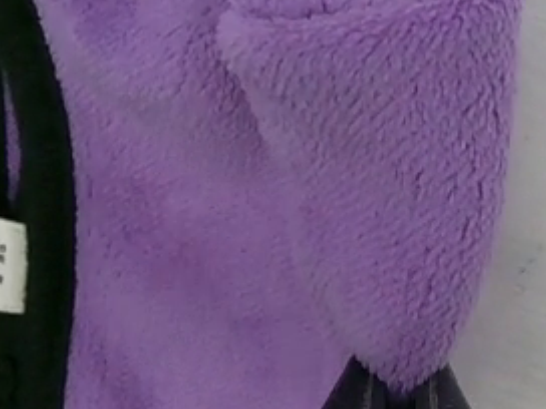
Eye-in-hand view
(1) Camera distance of the spot at <318, 237>, in centimetres?
Solution: 12.6
(2) Which is the closer of the two, the spot at <432, 379> or the spot at <494, 331>?
Solution: spot at <432, 379>
(3) What's the distance to the spot at <21, 7> from the camera position, in centimetres?
Solution: 15.8
(4) Not the pixel distance, the real one: how far is the spot at <392, 299> from the spot at <91, 135>, in centimetres?
Solution: 7.0
(5) Is distance camera to the spot at <392, 299> smaller than 8 cm?
Solution: no
(6) Camera-to-spot at <91, 135> range, in centimetres?
Solution: 15.9
